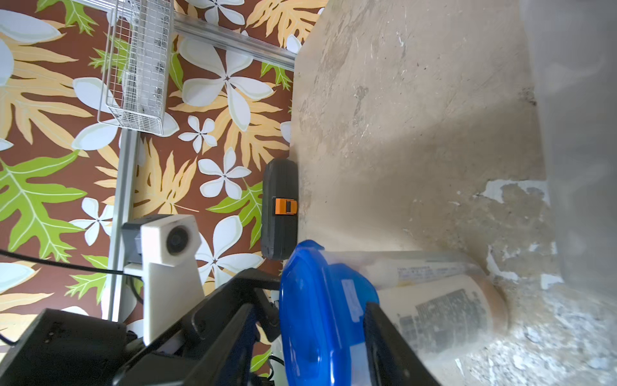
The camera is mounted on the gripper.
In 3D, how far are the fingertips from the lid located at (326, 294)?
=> Around 1.5 cm to the lid located at (326, 294).
